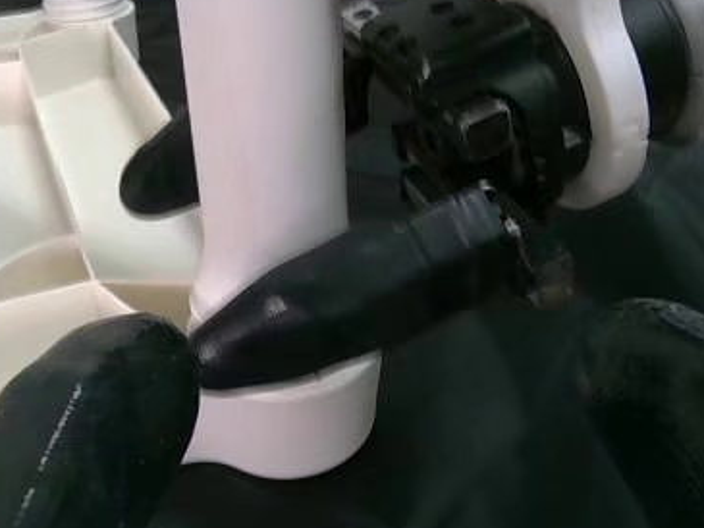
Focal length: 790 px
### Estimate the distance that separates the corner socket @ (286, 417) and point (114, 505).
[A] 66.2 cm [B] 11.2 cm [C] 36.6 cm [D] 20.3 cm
B

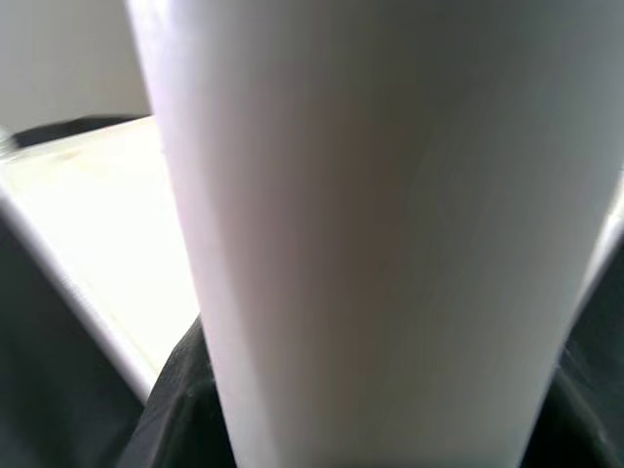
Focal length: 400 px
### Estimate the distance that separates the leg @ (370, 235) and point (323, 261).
0.7 cm

